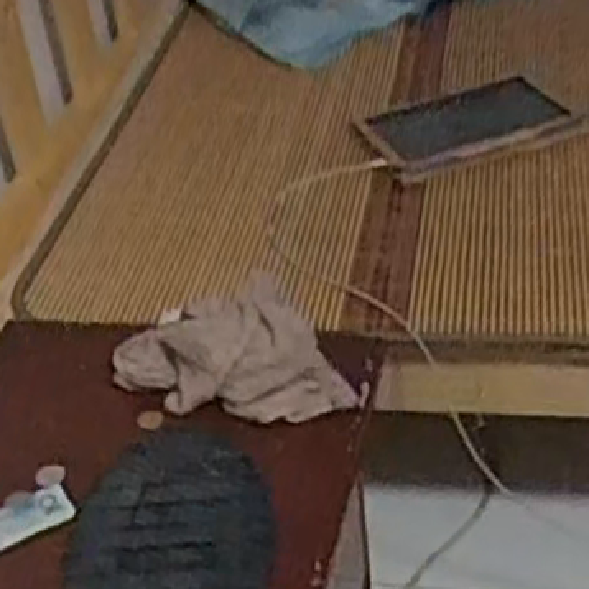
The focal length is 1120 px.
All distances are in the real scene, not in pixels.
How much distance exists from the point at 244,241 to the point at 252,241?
0.074 feet

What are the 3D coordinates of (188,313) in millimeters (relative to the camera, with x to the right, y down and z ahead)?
(-77, 14, 805)

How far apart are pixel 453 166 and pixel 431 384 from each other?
24.9 centimetres

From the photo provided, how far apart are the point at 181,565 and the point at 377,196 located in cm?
56.4

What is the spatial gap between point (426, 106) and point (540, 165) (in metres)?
0.166

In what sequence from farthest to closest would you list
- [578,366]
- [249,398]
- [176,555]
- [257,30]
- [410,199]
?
[257,30] → [410,199] → [578,366] → [249,398] → [176,555]

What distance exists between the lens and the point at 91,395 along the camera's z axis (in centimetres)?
81.8

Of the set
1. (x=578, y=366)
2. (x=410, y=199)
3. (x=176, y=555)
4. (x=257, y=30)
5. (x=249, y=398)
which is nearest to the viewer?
(x=176, y=555)

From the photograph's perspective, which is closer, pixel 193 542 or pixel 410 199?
pixel 193 542

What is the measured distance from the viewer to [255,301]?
79.0 centimetres

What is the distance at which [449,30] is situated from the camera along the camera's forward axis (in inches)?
47.67

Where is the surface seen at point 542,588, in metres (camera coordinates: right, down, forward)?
(0.266, 0.316, 1.206)

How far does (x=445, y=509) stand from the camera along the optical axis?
1305 mm

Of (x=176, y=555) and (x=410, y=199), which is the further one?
(x=410, y=199)

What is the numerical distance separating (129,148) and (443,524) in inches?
22.41

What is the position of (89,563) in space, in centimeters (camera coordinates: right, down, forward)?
(-13.0, 17.0, 69.5)

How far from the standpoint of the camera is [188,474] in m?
0.747

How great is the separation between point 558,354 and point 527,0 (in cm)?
42.0

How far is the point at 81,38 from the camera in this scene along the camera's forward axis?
1414 mm

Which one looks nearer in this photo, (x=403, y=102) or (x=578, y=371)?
(x=578, y=371)

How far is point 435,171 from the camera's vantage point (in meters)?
1.163

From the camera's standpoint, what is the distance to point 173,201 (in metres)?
1.210

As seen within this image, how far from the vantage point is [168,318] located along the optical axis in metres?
0.818
